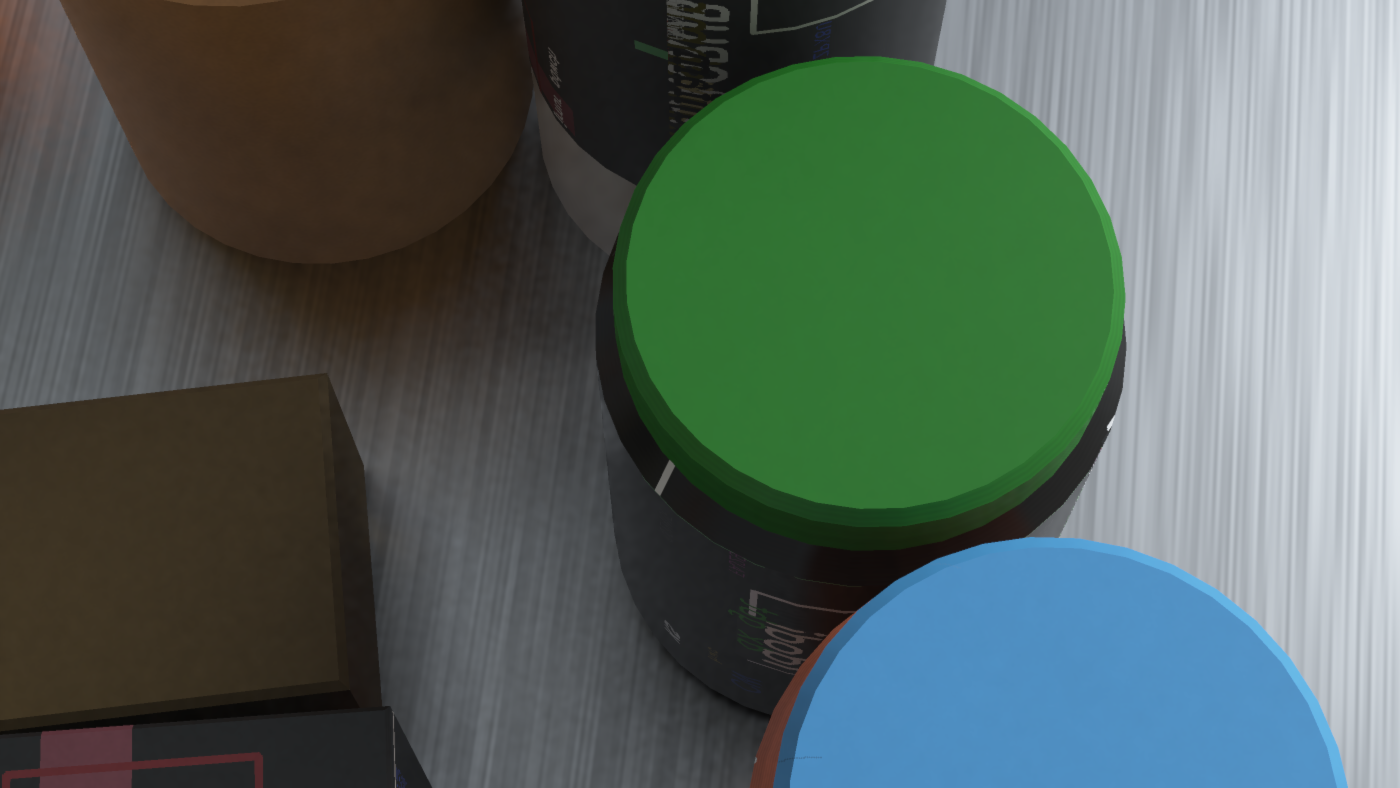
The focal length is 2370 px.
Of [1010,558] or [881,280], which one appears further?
[881,280]

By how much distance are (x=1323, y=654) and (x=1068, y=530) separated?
51 millimetres

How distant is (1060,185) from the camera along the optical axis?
34.3cm

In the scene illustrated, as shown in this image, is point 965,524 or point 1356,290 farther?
point 1356,290

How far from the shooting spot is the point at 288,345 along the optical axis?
457 millimetres

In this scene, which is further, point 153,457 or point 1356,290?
point 1356,290

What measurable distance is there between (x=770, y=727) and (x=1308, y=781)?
7.1 centimetres

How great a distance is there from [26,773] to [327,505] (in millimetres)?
66

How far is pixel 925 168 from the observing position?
13.52 inches

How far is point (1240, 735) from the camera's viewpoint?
0.301 m

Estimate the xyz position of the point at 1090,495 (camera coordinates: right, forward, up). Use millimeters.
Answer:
(73, 446, -19)

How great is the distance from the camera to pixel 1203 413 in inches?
17.80

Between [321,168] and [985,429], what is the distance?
151mm

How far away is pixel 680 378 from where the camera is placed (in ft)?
1.089

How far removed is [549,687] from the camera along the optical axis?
17.04 inches

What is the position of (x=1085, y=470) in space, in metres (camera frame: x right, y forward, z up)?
(0.057, 0.348, -0.011)

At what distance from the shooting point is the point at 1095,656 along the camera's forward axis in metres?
0.304

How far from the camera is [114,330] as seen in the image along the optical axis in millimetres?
458

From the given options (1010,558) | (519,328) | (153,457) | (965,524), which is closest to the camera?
(1010,558)

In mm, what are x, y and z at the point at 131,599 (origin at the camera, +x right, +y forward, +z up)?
(-93, 386, -33)

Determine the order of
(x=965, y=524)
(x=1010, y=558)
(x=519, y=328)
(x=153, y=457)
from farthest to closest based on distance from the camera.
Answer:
(x=519, y=328) → (x=153, y=457) → (x=965, y=524) → (x=1010, y=558)

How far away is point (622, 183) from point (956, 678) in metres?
0.152
